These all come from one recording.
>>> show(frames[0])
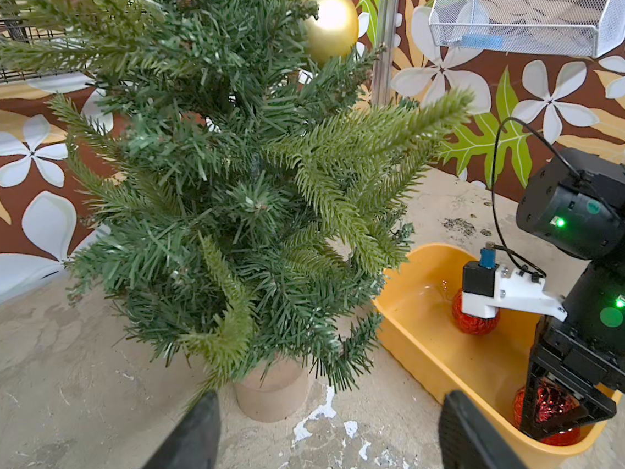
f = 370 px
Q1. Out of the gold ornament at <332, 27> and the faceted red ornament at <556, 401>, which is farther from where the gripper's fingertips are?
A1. The faceted red ornament

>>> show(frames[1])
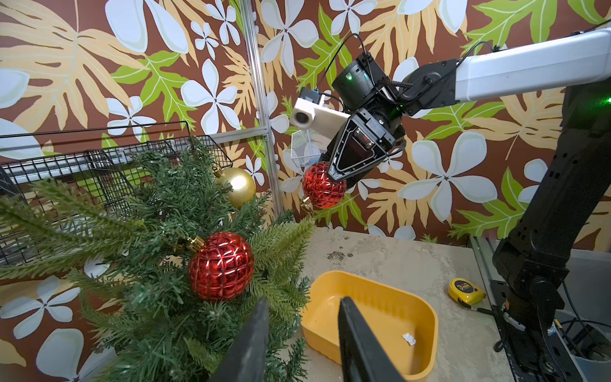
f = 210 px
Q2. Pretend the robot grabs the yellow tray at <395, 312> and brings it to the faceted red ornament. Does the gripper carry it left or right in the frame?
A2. Left

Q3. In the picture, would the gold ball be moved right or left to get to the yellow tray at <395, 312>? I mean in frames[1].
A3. Right

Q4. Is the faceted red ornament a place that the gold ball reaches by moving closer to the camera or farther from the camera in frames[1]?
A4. Closer

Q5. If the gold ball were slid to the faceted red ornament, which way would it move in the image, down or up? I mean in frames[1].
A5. Down

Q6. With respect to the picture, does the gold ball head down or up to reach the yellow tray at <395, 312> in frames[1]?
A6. Down

